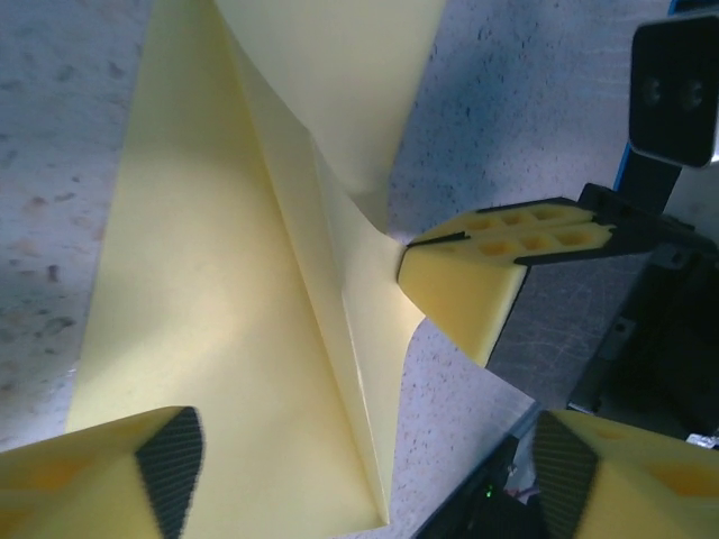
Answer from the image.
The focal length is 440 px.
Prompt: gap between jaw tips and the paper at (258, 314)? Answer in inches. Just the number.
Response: 2.3

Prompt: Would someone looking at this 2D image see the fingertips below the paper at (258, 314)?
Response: yes

